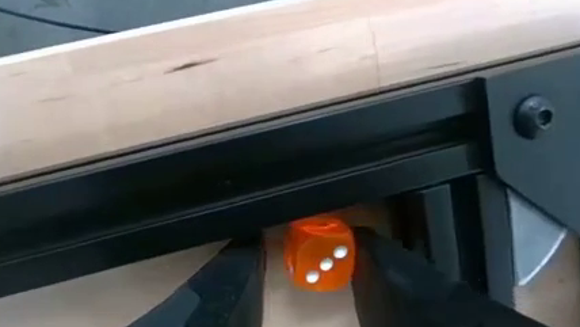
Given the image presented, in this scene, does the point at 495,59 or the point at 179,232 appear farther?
the point at 495,59

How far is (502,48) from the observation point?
108 mm

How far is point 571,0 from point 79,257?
0.126m

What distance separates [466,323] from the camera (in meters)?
0.061

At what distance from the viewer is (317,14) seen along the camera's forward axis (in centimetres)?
9.7

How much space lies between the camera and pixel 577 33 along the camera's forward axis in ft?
0.364

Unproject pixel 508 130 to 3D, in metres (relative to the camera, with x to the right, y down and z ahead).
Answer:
(0.046, -0.007, 0.094)

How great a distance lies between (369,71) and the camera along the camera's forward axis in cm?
10.2

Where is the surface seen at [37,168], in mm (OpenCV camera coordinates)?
(-54, 1, 91)

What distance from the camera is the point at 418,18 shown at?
0.102 meters

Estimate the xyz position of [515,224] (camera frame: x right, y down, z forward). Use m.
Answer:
(0.052, 0.014, 0.103)

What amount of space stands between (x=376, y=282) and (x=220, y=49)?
2.26 inches

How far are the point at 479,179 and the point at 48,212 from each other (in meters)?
0.089

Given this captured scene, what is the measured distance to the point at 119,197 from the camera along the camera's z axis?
0.082m

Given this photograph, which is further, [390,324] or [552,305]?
[552,305]

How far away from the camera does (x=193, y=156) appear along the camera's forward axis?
0.082m

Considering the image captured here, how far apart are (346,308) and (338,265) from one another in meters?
0.022

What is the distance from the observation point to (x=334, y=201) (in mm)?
92

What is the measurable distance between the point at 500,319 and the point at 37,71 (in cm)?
9.4

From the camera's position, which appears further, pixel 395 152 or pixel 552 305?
pixel 552 305

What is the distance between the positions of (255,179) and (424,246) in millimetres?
44

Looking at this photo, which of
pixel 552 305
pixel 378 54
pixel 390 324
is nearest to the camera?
pixel 390 324

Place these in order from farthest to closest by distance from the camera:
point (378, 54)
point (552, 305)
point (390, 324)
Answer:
point (552, 305), point (378, 54), point (390, 324)
